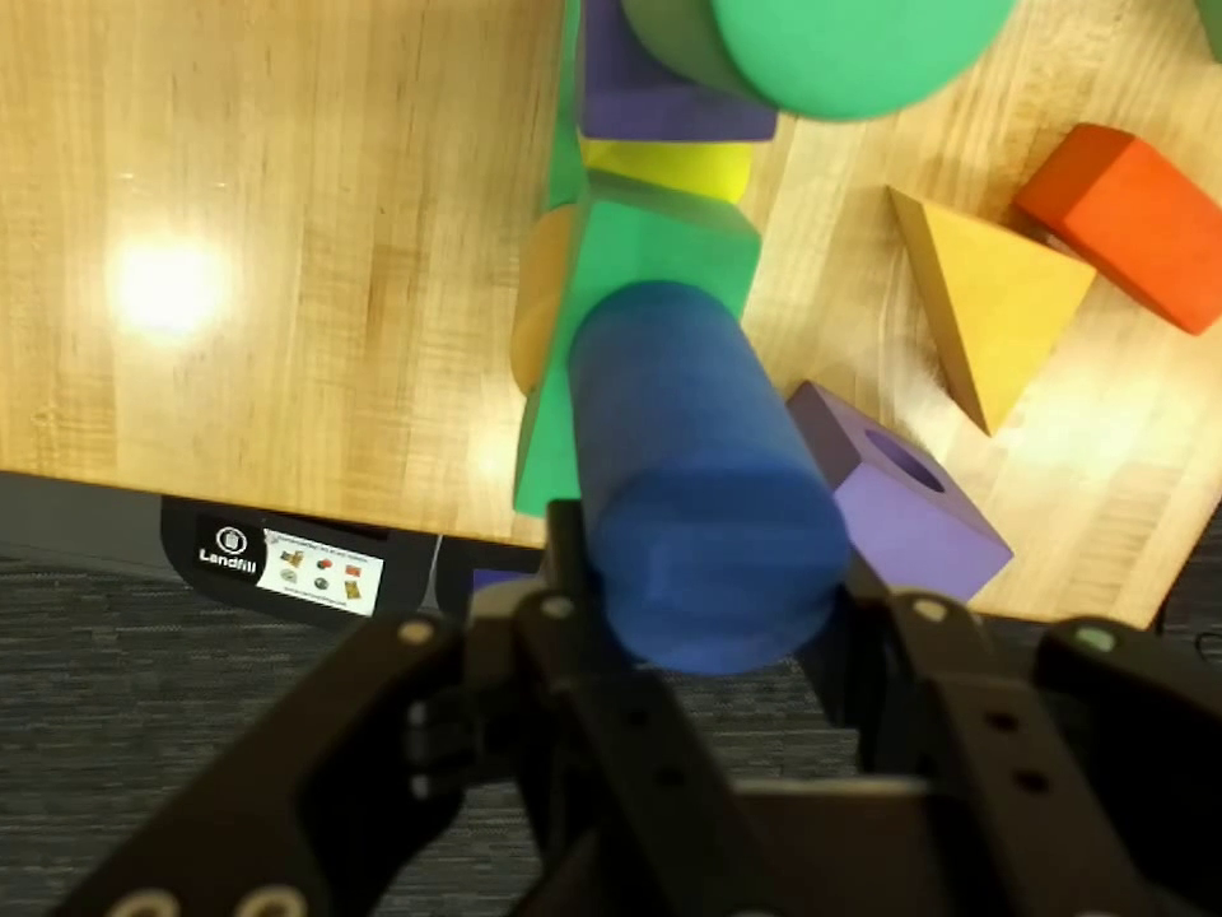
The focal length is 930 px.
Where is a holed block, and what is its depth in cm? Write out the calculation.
Pixel: (923, 536)
Opposite edges: (797, 391), (973, 593)
Apparent span = √((973 - 797)² + (593 - 391)²) = 268 px
Actual span ≈ 10.6 cm
Distance = focal length × actual span / apparent span = 930 × 10.6 / 268 = 36.8 cm
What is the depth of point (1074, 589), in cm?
44.9
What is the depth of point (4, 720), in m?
1.833
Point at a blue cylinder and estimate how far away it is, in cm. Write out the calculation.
Pixel: (719, 549)
Opposite edges: (583, 509), (803, 444)
Apparent span = √((803 - 583)² + (509 - 444)²) = 229 px
Actual span ≈ 3.6 cm
Distance = focal length × actual span / apparent span = 930 × 3.6 / 229 = 14.6 cm
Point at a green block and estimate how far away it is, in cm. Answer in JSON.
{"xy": [652, 233], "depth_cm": 19.0}
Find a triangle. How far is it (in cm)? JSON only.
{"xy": [1003, 288], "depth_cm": 34.4}
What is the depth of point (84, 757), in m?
1.873
